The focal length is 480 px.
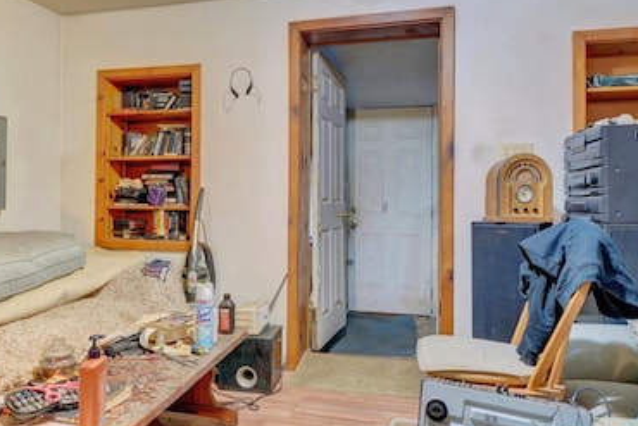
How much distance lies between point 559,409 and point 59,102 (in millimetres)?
3458

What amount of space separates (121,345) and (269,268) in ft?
4.44

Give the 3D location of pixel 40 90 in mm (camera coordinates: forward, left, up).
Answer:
(3170, 1935, 850)

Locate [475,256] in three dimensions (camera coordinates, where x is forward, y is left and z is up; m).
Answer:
(2.56, -0.79, -0.22)

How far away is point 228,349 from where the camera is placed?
2096mm

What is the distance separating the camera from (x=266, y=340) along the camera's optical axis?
8.78ft

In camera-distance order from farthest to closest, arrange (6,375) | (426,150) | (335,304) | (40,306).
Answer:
1. (426,150)
2. (335,304)
3. (40,306)
4. (6,375)

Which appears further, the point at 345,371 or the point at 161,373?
the point at 345,371

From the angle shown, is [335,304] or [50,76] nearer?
[50,76]

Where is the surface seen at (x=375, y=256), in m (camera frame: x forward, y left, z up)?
(4.93, -0.54, -0.42)

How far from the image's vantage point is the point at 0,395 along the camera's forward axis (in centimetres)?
139

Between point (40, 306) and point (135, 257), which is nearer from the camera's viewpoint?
point (40, 306)

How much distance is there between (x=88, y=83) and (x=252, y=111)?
4.16 ft

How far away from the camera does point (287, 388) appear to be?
110 inches

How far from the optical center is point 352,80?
4.45 meters

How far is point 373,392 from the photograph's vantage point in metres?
2.81

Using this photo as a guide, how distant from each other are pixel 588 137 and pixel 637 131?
0.20 meters

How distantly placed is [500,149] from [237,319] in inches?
70.0

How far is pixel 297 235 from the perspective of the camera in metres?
3.10

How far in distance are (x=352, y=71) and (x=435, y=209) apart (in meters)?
1.55

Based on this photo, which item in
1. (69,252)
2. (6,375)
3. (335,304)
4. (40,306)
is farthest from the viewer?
(335,304)

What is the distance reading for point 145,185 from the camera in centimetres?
335

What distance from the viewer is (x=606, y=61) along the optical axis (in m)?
2.94
